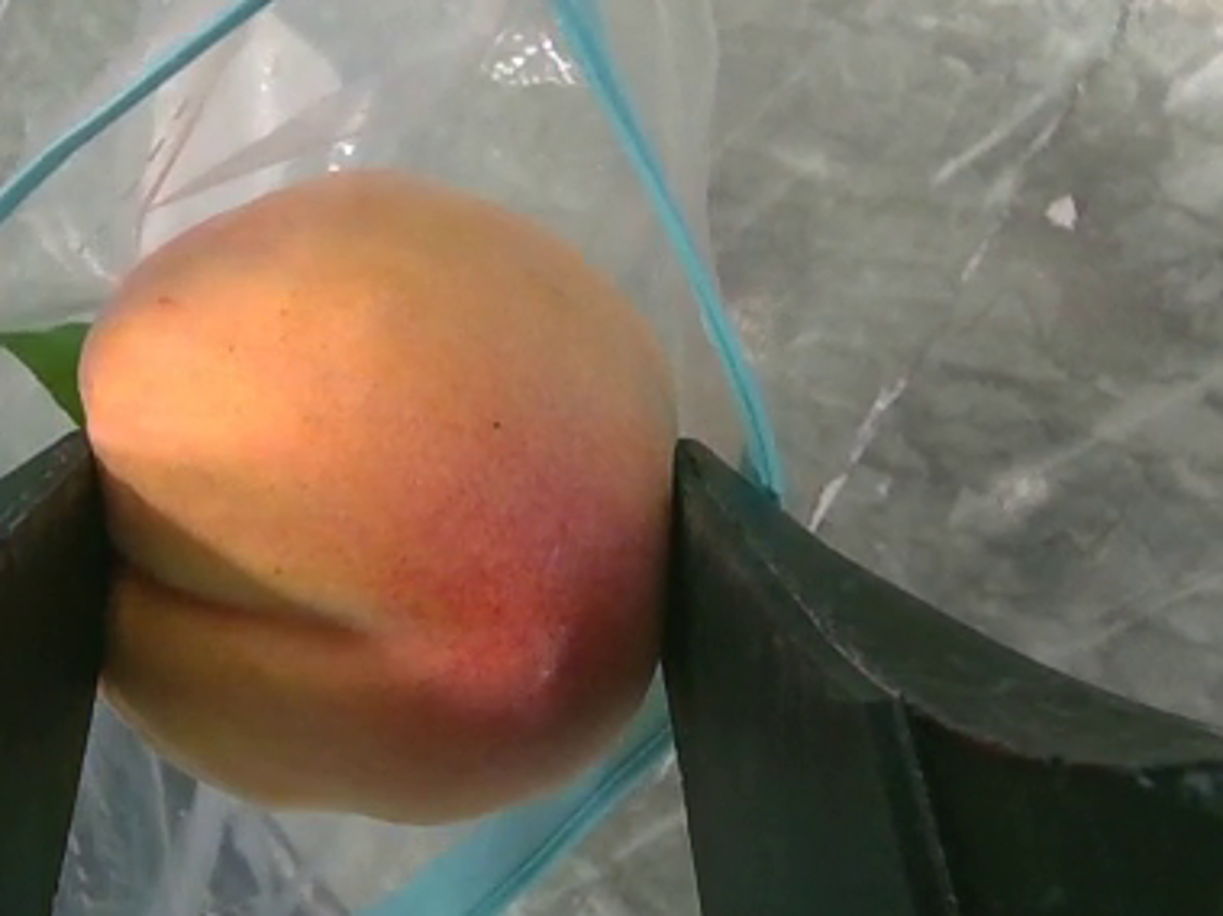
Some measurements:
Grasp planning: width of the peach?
I'd say 0.06 m.

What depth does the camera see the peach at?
Looks like 0.12 m.

